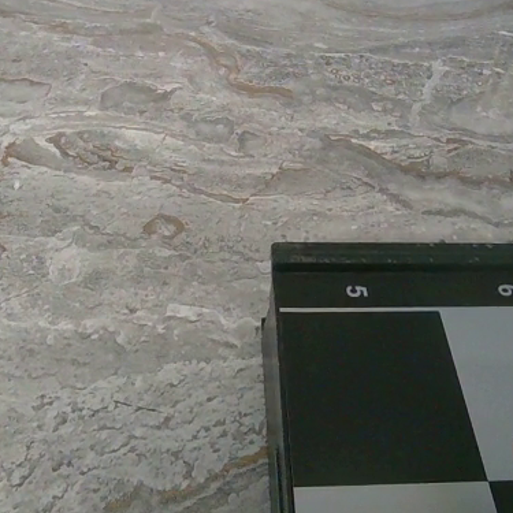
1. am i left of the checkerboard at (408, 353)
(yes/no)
yes
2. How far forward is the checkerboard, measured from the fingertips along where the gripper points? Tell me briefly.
Still 31 mm.
